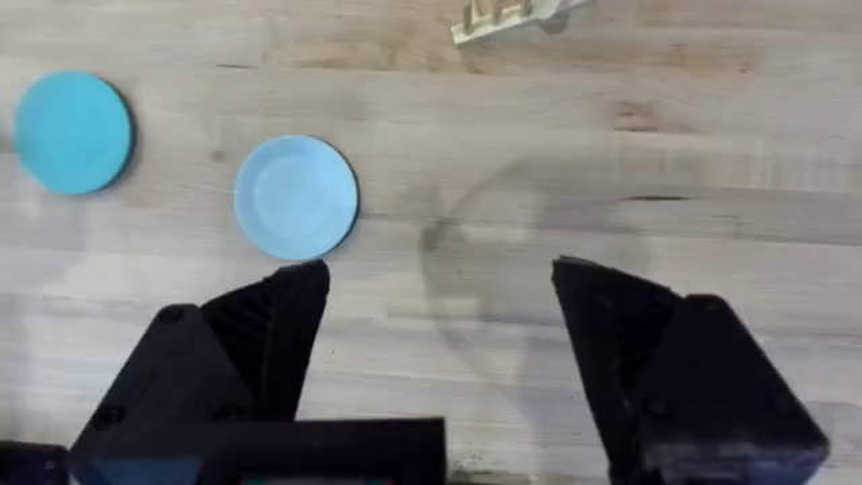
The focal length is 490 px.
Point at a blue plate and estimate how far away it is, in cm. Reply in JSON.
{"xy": [298, 190], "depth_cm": 45.5}
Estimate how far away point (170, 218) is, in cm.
46.9
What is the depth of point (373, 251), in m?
0.458
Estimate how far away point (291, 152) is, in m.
0.452
